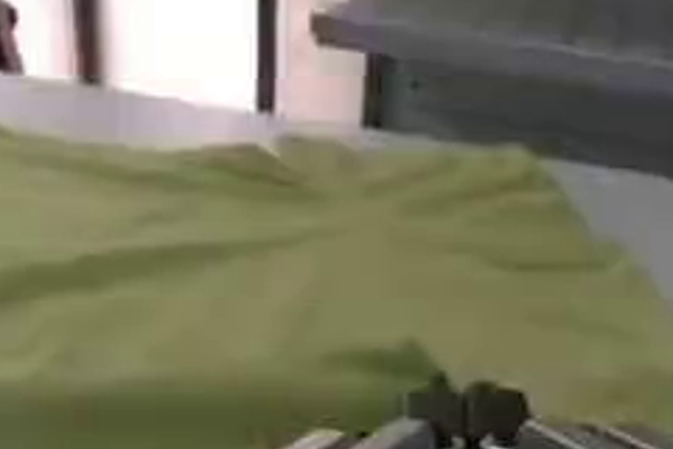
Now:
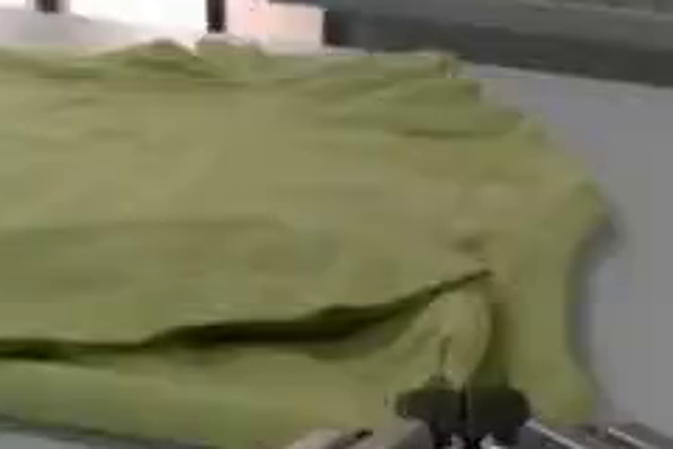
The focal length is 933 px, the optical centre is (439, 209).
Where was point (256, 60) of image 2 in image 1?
[335, 163]
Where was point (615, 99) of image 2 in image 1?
out of view
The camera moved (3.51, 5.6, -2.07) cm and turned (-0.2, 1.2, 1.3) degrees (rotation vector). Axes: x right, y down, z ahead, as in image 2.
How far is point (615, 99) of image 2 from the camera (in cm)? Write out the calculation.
Match in image 1: out of view, so can't triangulate
Depth by eye ≈ 51.9 cm
